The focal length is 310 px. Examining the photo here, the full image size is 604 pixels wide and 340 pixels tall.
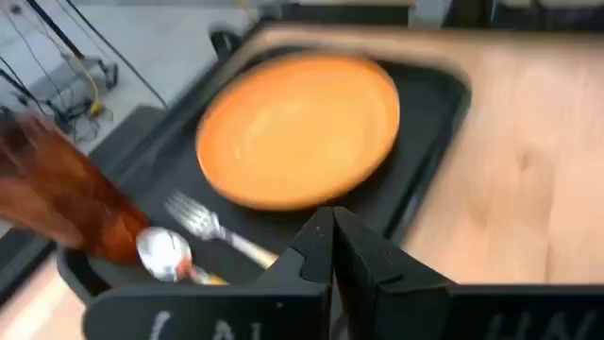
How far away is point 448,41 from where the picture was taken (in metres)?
0.47

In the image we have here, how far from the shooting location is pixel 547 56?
40.3 cm

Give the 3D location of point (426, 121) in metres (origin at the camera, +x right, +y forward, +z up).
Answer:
(0.153, 0.384, 0.066)

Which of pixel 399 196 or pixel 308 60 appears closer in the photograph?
pixel 399 196

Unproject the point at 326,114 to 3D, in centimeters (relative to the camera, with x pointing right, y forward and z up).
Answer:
(3.0, 42.4, 8.1)

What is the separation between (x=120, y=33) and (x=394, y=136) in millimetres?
3790

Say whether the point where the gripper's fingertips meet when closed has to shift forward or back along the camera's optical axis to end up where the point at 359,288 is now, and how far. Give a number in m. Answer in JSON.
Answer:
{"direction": "back", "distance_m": 0.037}

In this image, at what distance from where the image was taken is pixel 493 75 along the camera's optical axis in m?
0.41

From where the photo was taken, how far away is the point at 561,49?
1.327 feet

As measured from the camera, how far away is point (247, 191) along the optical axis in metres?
0.36

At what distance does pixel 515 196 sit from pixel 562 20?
11.58 inches

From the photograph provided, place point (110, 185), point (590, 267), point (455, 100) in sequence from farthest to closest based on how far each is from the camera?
point (455, 100) > point (110, 185) > point (590, 267)

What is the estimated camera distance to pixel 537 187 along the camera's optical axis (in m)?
0.30

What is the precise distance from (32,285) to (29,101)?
96.15 inches

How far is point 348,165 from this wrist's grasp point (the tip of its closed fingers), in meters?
0.26

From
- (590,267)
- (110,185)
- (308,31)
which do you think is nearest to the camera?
(590,267)

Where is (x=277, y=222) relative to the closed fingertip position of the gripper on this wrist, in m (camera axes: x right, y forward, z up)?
(-0.040, 0.234, -0.036)

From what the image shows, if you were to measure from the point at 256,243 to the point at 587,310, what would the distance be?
12.47 inches

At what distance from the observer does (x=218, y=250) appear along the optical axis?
0.34 metres

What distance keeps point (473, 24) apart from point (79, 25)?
3.56 metres

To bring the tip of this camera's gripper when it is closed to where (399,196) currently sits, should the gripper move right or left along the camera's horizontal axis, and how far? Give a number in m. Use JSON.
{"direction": "right", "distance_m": 0.091}

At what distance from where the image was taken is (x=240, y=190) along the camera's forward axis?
0.36m

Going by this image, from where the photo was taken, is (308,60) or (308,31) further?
(308,31)

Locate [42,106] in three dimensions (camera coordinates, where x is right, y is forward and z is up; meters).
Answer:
(-1.803, 2.082, 0.464)

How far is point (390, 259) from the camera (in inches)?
2.64

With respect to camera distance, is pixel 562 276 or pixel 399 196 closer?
pixel 562 276

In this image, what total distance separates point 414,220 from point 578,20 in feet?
1.21
